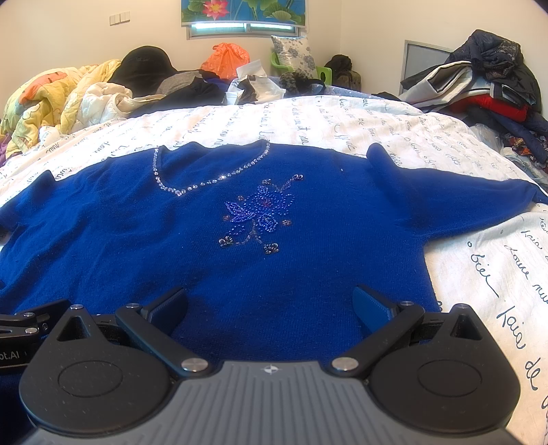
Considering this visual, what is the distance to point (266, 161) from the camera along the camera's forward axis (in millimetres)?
296

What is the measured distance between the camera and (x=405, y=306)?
0.087 m

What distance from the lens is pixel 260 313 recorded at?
5.31 inches

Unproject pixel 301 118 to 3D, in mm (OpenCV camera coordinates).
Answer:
(58, -226, 479)

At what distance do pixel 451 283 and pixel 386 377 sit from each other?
142mm

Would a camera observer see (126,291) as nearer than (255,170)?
Yes

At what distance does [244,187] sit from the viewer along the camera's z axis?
24.8cm

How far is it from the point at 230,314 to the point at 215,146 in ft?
0.920

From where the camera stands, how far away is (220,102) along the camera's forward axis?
698 millimetres

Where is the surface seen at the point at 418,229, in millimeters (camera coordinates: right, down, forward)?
(118, -1, 183)

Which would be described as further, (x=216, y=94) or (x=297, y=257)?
(x=216, y=94)

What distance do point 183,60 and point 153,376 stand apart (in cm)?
235.5

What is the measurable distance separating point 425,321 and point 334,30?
3103mm

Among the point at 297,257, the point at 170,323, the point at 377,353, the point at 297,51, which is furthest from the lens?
the point at 297,51

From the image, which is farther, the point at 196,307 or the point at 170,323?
the point at 196,307

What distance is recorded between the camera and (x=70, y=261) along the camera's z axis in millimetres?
161

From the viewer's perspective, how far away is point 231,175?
0.268 metres

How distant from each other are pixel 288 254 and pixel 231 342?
73mm

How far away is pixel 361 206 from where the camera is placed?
0.216 m

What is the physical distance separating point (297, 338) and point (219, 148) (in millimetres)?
283

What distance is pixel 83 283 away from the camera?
0.146 m

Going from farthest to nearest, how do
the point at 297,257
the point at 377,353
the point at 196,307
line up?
1. the point at 297,257
2. the point at 196,307
3. the point at 377,353

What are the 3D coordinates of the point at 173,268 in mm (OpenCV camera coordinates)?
(-67, 25, 161)
